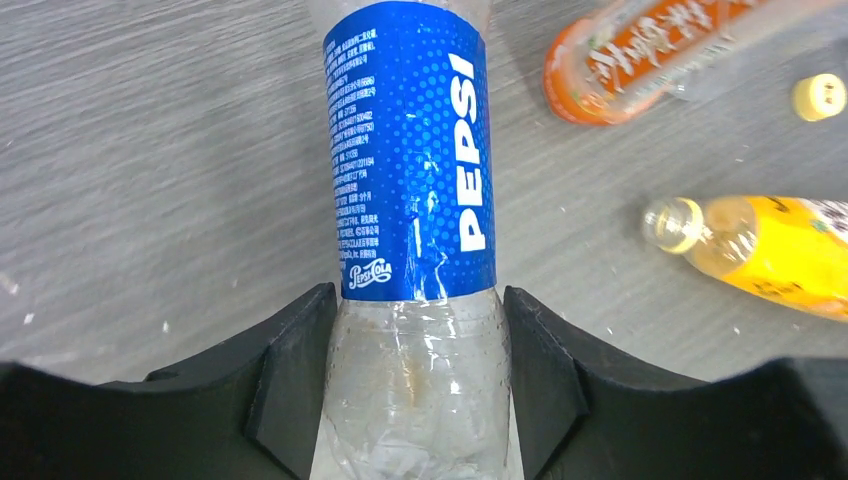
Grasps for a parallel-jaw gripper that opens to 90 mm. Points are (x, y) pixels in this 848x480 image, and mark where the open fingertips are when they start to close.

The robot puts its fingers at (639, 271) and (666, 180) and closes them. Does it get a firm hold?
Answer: Yes

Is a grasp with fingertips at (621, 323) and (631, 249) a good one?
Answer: No

